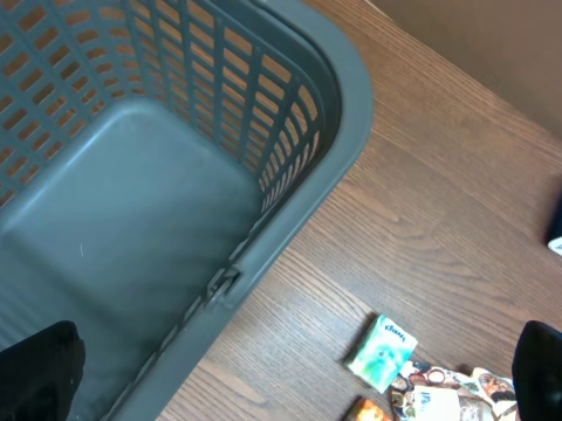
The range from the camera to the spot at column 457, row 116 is five hundred sixty-one millimetres.
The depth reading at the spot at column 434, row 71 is five hundred seventy-four millimetres.
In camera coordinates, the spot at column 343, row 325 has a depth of four hundred seventy-one millimetres.
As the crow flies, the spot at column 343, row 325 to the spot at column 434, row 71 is three hundred ninety-eight millimetres.
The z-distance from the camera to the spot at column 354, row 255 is four hundred ninety-four millimetres.
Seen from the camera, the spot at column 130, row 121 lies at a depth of four hundred eighty-seven millimetres.
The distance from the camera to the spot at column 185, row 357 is one hundred seventy-six millimetres.
